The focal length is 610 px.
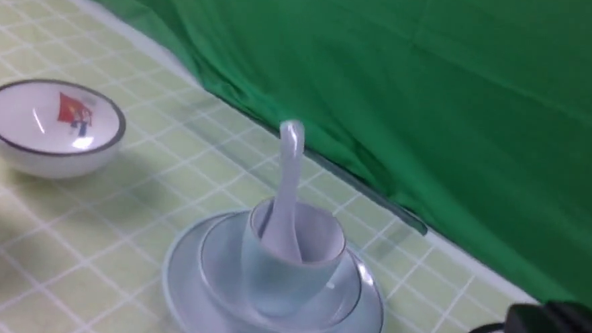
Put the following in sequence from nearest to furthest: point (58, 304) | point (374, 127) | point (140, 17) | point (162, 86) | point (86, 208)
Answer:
1. point (58, 304)
2. point (86, 208)
3. point (374, 127)
4. point (162, 86)
5. point (140, 17)

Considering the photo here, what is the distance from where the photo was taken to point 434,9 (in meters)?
0.58

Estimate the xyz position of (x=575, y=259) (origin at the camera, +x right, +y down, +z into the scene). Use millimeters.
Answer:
(266, 88, 567)

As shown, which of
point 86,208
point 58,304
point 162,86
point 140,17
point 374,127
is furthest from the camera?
point 140,17

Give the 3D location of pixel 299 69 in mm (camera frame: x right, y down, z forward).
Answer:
(4, -111, 701)

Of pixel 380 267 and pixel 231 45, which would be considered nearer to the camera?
pixel 380 267

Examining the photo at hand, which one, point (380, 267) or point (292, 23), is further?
point (292, 23)

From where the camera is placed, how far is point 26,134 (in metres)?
0.56

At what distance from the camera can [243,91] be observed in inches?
29.37

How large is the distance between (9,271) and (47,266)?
2.6 cm

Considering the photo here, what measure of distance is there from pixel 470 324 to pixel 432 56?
10.15 inches

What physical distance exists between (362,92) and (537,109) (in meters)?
0.19

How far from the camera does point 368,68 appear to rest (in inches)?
25.35

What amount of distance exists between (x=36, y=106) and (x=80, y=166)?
0.10 m

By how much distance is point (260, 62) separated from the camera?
2.406ft

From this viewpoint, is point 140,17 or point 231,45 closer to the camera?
point 231,45

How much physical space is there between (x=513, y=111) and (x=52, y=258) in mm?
416

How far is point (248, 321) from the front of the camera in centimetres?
43.5

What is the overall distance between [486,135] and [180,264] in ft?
1.03

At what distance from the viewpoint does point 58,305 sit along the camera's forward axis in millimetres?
439

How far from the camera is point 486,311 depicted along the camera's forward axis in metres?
0.56

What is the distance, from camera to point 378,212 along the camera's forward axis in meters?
0.64

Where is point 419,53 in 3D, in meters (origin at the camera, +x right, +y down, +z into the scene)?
(0.123, -0.112, 0.603)
